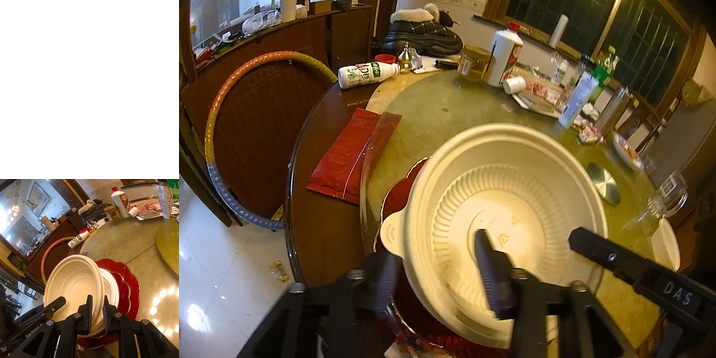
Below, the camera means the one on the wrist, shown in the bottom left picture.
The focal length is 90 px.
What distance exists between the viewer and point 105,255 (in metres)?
0.35

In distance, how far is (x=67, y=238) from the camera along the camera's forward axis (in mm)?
1163

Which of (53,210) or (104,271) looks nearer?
(104,271)

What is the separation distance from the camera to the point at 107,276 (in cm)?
16.9

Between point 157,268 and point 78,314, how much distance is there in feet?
0.80

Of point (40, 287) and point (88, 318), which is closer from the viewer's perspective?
point (88, 318)

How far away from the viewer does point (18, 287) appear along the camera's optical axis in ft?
6.10

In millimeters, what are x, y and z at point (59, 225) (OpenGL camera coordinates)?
(-432, 611, -1142)

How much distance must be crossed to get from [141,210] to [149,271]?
1.154 ft

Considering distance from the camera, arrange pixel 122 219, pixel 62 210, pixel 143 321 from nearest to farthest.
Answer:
pixel 143 321 → pixel 122 219 → pixel 62 210

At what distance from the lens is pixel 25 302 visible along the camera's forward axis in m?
2.42

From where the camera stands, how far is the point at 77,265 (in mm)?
173

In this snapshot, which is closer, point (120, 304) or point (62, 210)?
point (120, 304)

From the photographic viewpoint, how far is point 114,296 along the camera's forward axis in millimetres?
137

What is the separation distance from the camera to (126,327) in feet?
0.19

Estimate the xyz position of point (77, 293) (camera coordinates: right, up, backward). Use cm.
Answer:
(-2.6, -5.1, -18.3)

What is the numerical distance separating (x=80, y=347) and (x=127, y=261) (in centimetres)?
29.7

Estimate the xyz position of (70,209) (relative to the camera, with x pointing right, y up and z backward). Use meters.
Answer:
(-0.318, 0.944, -1.193)

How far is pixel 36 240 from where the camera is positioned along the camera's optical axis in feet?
3.55

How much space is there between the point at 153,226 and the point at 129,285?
32.7cm

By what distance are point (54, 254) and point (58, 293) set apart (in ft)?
3.42

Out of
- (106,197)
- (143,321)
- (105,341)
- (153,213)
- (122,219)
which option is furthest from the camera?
(106,197)

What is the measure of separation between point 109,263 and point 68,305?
5.42 inches
